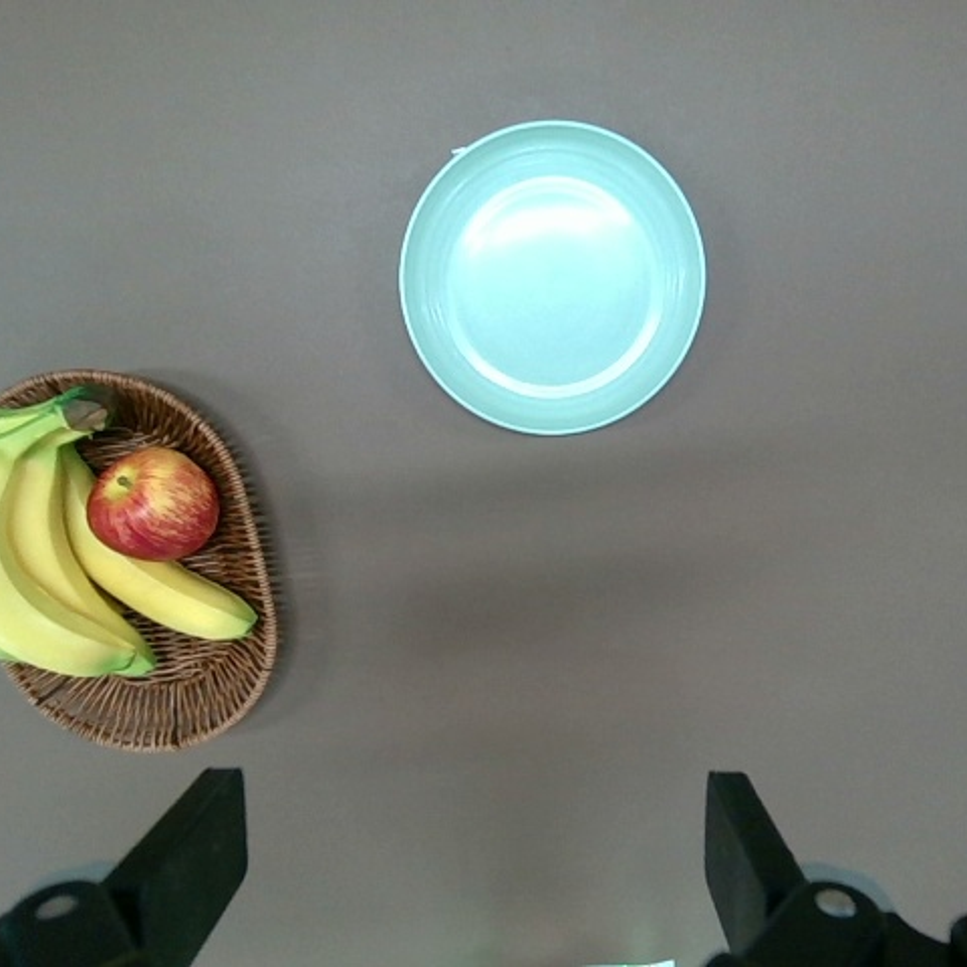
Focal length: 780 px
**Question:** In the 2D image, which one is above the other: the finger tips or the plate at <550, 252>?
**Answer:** The plate at <550, 252>

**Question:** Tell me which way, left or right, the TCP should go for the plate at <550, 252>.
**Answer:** Right

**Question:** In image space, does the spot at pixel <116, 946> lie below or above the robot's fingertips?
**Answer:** Below

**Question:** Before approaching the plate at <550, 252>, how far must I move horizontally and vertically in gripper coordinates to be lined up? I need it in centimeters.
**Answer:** Right 2.5 cm / up 18.9 cm

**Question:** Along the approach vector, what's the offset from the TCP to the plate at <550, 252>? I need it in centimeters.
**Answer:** 37.2 cm

